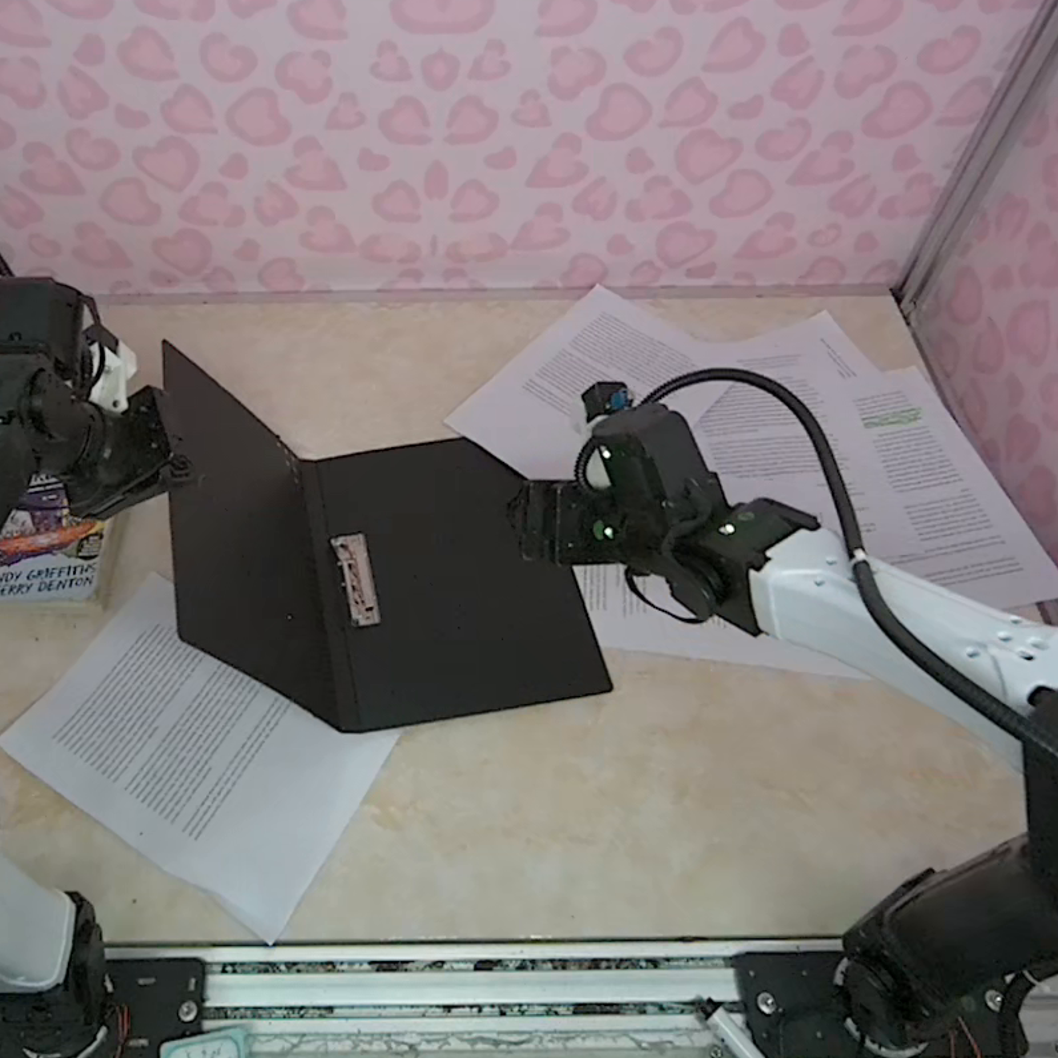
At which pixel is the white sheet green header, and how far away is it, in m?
(952, 515), 1.030 m
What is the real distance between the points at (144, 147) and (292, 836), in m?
0.720
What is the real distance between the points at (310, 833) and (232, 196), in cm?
68.7
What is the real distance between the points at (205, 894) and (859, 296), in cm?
101.0
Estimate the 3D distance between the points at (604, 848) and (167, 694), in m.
0.405
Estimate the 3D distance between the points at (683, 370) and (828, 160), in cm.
28.4
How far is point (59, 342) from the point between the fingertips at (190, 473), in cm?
19.5
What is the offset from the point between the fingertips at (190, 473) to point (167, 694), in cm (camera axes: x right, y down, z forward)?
-3.7, 21.0, 7.8
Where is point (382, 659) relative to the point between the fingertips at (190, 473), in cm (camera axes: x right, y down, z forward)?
16.0, 18.0, 8.8
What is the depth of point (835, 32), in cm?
101.1
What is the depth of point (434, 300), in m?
1.236
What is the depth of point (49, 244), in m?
1.207
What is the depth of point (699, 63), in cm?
103.0
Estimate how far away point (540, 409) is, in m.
1.121
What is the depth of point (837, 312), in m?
1.220
